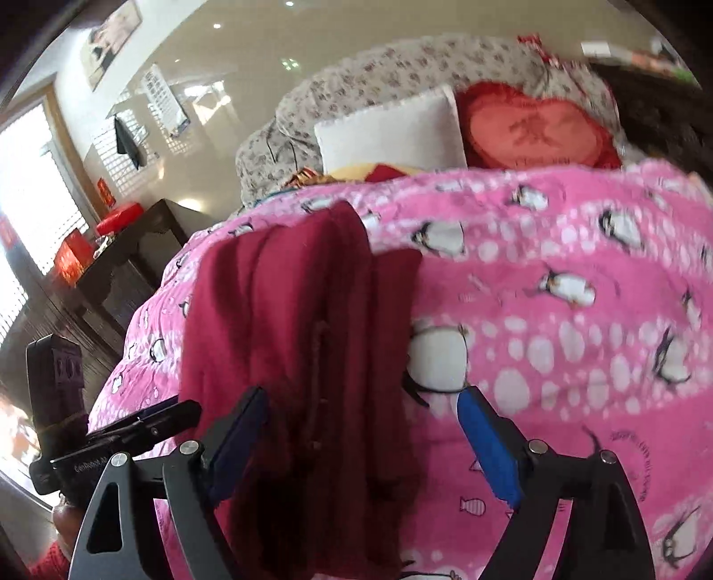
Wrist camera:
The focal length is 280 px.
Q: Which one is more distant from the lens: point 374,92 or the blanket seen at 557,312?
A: point 374,92
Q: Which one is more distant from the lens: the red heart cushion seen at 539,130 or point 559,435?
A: the red heart cushion seen at 539,130
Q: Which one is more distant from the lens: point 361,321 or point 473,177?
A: point 473,177
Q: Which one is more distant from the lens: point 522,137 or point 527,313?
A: point 522,137
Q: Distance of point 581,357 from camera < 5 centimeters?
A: no
